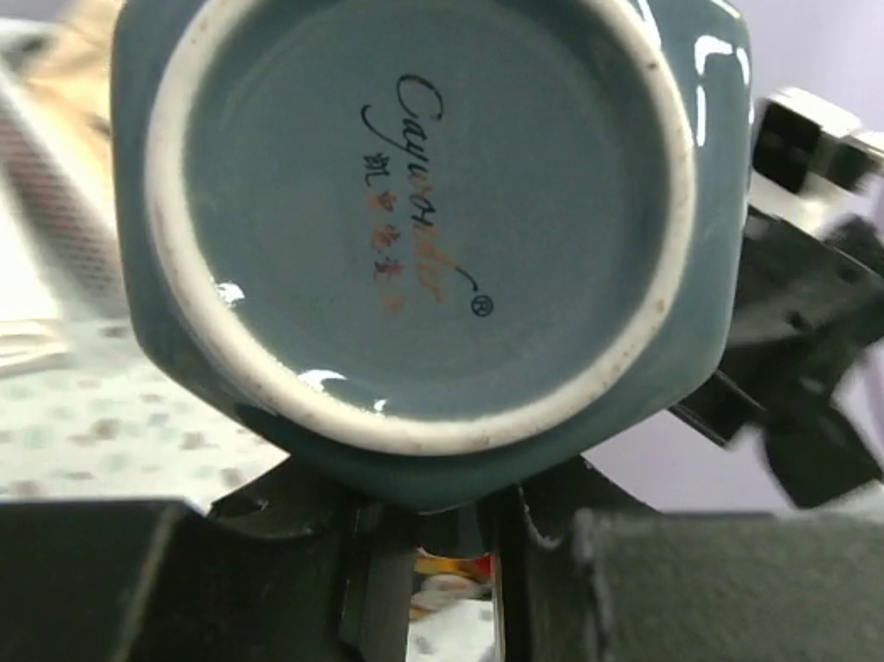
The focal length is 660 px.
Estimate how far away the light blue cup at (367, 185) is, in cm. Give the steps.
Actual size ≈ 6.6 cm
Edges: (117, 185), (744, 185)
Apparent size = 744 − 117 = 627 px
Distance = focal length × actual size ÷ apparent size = 660 × 6.6 ÷ 627 = 6.9 cm
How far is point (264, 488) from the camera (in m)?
0.08
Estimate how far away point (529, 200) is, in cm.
6.9
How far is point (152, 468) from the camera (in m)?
0.51
